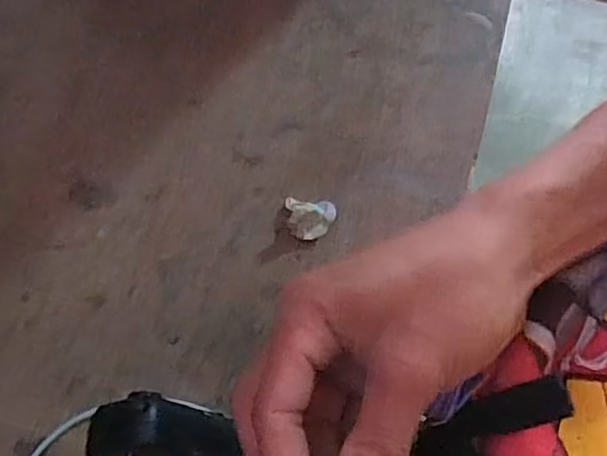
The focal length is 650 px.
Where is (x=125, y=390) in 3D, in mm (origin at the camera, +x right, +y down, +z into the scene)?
(-126, 114, 461)

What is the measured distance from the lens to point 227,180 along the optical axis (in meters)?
0.502

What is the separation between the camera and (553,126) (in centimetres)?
147.2

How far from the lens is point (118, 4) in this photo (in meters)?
0.543

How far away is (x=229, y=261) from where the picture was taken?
48.7 centimetres

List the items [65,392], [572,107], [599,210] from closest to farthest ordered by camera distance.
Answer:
1. [599,210]
2. [65,392]
3. [572,107]

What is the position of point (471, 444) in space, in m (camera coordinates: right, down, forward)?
(0.070, 0.090, 0.271)

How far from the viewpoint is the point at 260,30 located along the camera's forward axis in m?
0.541

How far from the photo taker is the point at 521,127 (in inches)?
58.07

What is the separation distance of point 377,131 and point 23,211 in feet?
0.914

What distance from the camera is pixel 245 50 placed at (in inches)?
21.03

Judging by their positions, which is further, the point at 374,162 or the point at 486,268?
the point at 374,162

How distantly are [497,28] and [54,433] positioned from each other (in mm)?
469

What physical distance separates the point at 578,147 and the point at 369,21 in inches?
12.21

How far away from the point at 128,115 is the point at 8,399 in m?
0.229

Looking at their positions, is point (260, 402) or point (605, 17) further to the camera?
point (605, 17)

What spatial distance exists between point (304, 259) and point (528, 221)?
0.830 feet

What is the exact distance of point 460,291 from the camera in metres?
0.241

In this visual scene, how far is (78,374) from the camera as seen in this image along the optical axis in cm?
46.5

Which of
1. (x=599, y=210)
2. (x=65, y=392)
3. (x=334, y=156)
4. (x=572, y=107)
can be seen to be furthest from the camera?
(x=572, y=107)

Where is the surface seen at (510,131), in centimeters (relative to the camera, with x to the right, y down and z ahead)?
(47.3, -22.0, 147.2)

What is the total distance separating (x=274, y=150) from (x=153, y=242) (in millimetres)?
117

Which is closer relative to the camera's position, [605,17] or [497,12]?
[497,12]
